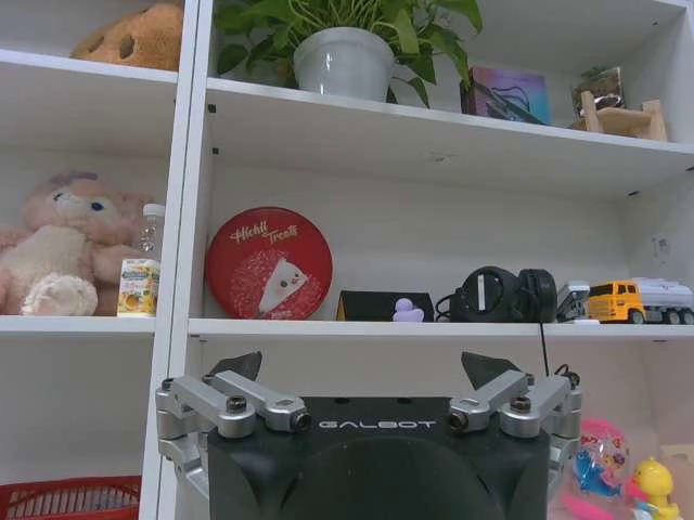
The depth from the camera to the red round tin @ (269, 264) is 72.7cm.
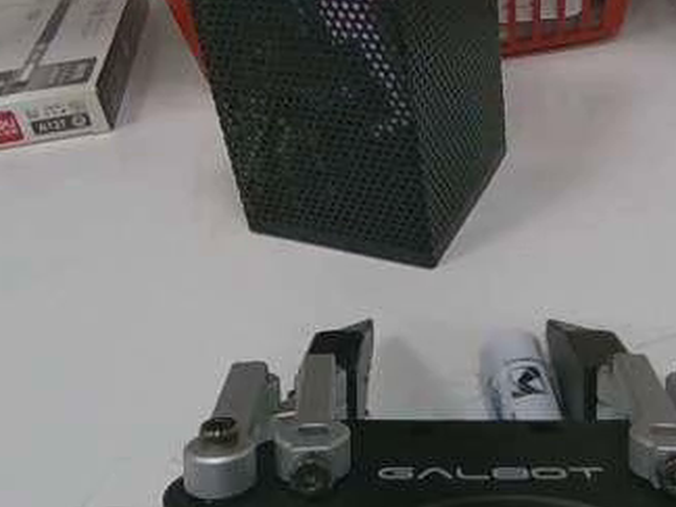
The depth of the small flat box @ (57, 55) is 38.3cm.
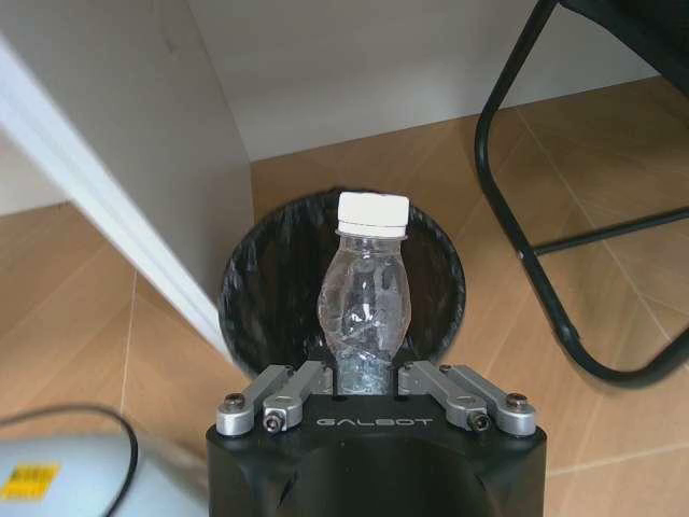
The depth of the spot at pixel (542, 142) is 89.9cm.
